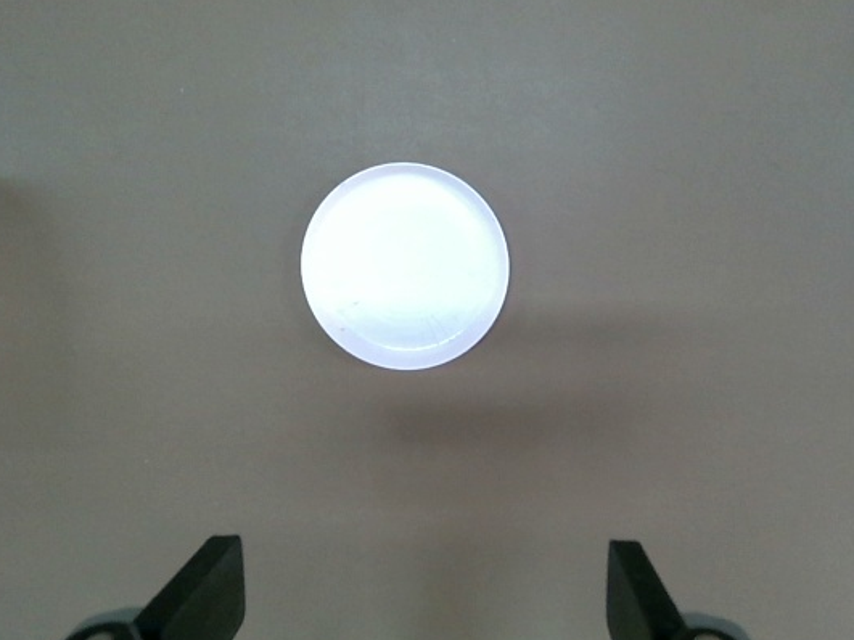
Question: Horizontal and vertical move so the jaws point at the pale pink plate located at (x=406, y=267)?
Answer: 4.5 centimetres left; 6.8 centimetres up

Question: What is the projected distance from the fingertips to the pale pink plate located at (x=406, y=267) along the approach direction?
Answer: 41.1 centimetres

